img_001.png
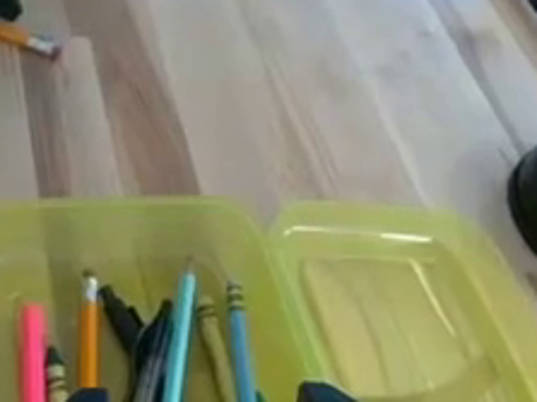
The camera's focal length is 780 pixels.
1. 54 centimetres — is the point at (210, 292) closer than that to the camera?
Yes.
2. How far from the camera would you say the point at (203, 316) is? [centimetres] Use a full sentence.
The depth of the point at (203, 316) is 36.3 centimetres.
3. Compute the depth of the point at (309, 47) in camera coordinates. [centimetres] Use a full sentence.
Looking through the camera, the point at (309, 47) is about 54.1 centimetres away.
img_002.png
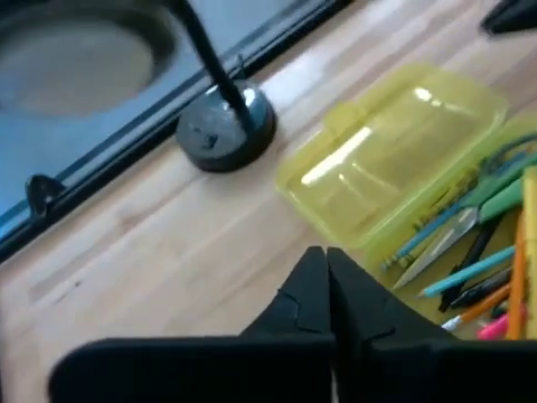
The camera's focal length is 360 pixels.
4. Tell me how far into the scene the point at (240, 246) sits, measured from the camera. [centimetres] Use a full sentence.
The point at (240, 246) is at a depth of 38.9 centimetres.
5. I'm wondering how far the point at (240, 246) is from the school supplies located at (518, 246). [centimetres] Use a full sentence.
Between the school supplies located at (518, 246) and the point at (240, 246), the distance is 25.8 centimetres.
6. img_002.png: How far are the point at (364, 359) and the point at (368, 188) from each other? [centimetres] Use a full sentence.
Going straight from the point at (364, 359) to the point at (368, 188) covers 31.5 centimetres.
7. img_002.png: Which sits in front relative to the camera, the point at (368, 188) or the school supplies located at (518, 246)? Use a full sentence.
Comparing how far the point at (368, 188) and the school supplies located at (518, 246) are from the camera, the nearer is the school supplies located at (518, 246).
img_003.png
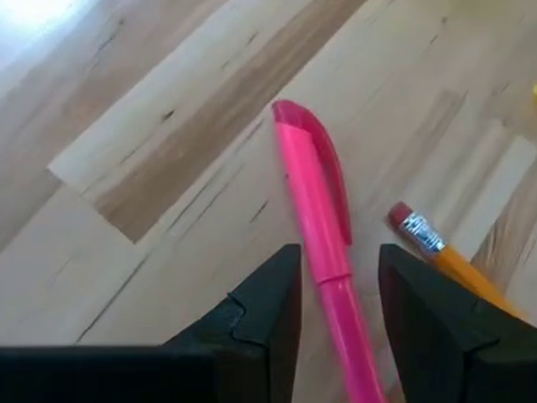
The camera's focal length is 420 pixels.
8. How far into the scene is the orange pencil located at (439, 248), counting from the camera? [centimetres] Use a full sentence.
Seen from the camera, the orange pencil located at (439, 248) lies at a depth of 12.7 centimetres.
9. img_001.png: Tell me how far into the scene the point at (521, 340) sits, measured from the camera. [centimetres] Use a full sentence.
The range from the camera to the point at (521, 340) is 42.6 centimetres.
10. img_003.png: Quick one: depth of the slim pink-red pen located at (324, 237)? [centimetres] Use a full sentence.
From where the picture was taken, the slim pink-red pen located at (324, 237) is about 12.7 centimetres away.
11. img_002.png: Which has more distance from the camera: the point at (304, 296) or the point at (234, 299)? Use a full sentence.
In terms of distance to the camera, between the point at (234, 299) and the point at (304, 296) the larger belongs to the point at (234, 299).
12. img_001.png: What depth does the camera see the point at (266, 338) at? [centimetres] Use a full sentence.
The point at (266, 338) appears at a camera distance of 35.0 centimetres.
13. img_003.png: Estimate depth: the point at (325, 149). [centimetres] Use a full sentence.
By my estimate, the point at (325, 149) is 14.1 centimetres from the camera.
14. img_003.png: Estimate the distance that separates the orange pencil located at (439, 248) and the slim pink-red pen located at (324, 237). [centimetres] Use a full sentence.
The real-world distance between the orange pencil located at (439, 248) and the slim pink-red pen located at (324, 237) is approximately 3.7 centimetres.
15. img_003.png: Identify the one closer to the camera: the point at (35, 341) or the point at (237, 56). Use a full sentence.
In the depth comparison of the point at (35, 341) and the point at (237, 56), the closer one is the point at (35, 341).
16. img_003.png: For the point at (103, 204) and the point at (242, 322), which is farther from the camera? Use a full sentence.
Comparing the point at (103, 204) with the point at (242, 322), the object at greater depth is the point at (103, 204).
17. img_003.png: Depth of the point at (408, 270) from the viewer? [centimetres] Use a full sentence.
Looking through the camera, the point at (408, 270) is about 8.5 centimetres away.
